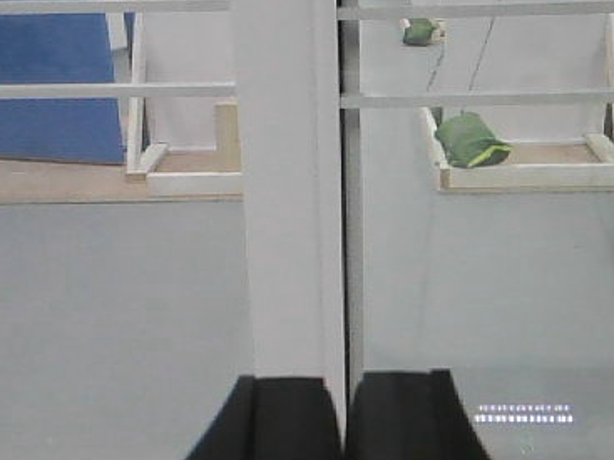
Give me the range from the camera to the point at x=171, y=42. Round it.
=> ~57 cm.
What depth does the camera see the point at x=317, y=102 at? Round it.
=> ~53 cm.
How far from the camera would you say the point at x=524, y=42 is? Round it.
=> ~53 cm.
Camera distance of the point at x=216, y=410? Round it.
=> ~65 cm.
